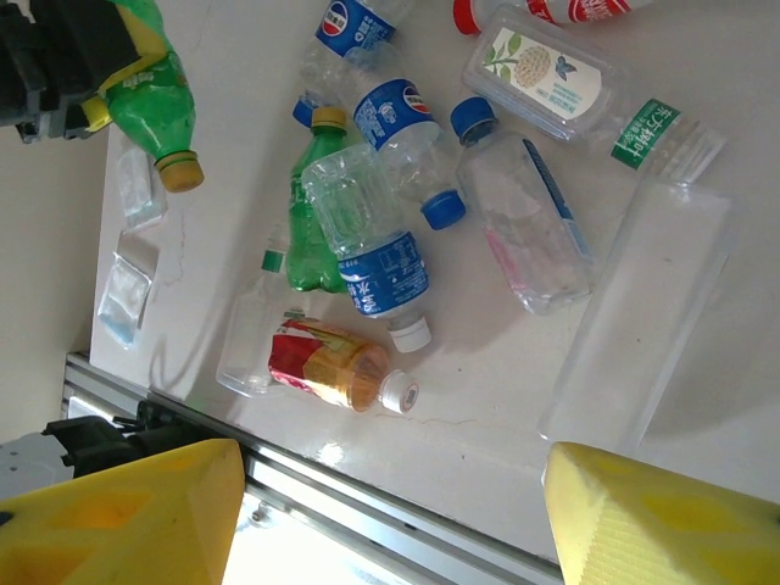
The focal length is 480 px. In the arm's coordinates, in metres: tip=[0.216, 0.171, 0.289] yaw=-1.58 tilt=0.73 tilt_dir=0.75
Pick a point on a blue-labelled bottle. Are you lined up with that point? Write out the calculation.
Blue-labelled bottle: pixel (369, 238)
Going straight down, the gripper lands at: (588, 362)
Error right in the picture: about -0.147 m
Error up in the picture: about 0.083 m
Picture right, in the arm's axes = (cos(yaw), sin(yaw)) = (cos(-1.58), sin(-1.58)) = (-0.009, -1.000)
Picture up, in the arm's axes = (-sin(yaw), cos(yaw)) = (1.000, -0.009)
Move = error right * picture right + error up * picture up = -0.147 * (-0.009, -1.000) + 0.083 * (1.000, -0.009) = (0.084, 0.146) m
Goal = tip + move = (0.216, 0.171) + (0.084, 0.146) = (0.300, 0.317) m
Length of the move = sqrt(0.084^2 + 0.146^2) = 0.168 m
Lined up (within 0.02 m)? 0.168 >= 0.02, so no
